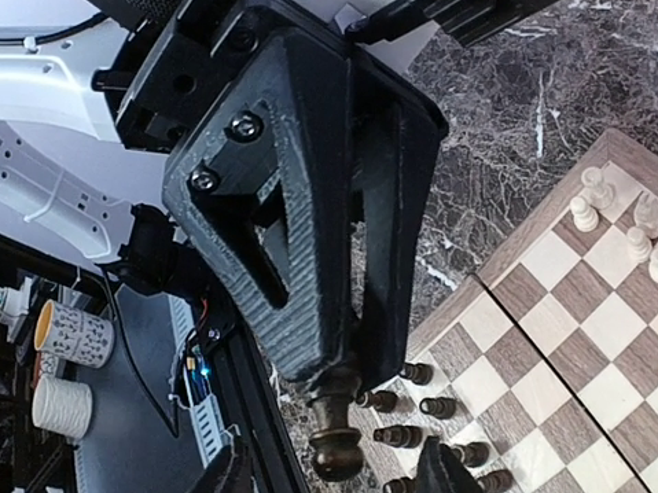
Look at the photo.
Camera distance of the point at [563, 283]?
10.6 inches
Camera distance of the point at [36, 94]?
9.0 inches
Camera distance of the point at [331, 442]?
3.5 inches
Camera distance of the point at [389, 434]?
10.9 inches
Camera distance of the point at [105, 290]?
30.1 inches
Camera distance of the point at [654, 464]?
7.6 inches
